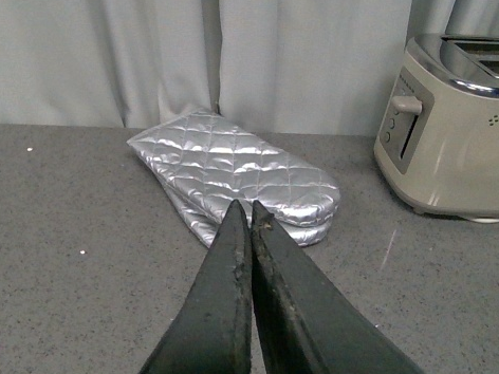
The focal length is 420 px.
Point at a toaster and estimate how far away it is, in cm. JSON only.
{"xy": [457, 143], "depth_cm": 45.9}
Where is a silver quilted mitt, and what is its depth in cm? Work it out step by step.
Location: (207, 164)
Opposite edges: (132, 137), (322, 238)
Apparent span = sqrt((322 - 132)^2 + (238 - 137)^2) = 215 px
Actual span: about 28.1 cm
Distance = focal length * actual span / apparent span = 420 * 28.1 / 215 = 54.9 cm
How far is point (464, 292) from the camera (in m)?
0.43
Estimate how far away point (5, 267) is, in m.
0.44
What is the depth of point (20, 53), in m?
0.62
